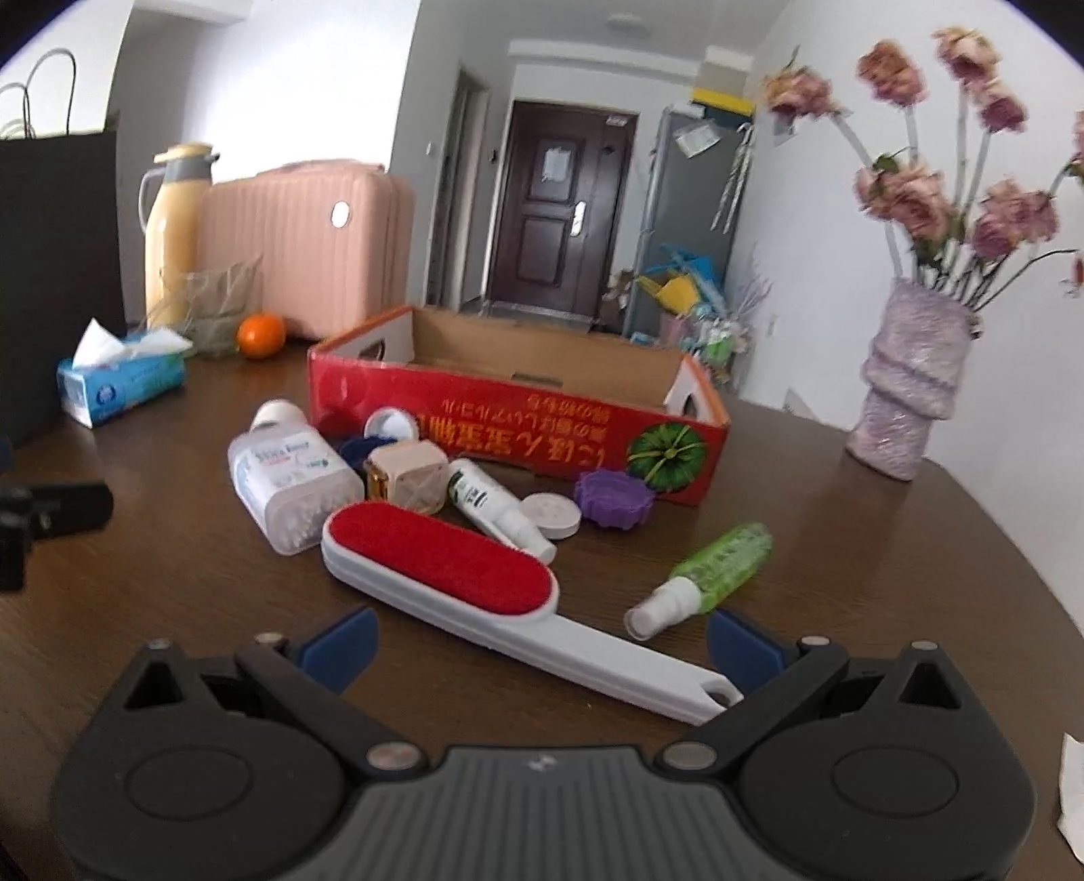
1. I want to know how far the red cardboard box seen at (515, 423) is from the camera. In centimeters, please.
37.1 cm
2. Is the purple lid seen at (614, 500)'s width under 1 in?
no
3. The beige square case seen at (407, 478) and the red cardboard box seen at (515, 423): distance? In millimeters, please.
103 mm
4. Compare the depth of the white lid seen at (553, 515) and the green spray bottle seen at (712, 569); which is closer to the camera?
the green spray bottle
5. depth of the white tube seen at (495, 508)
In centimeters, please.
30.0 cm
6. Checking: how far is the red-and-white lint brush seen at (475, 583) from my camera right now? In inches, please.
9.3 in
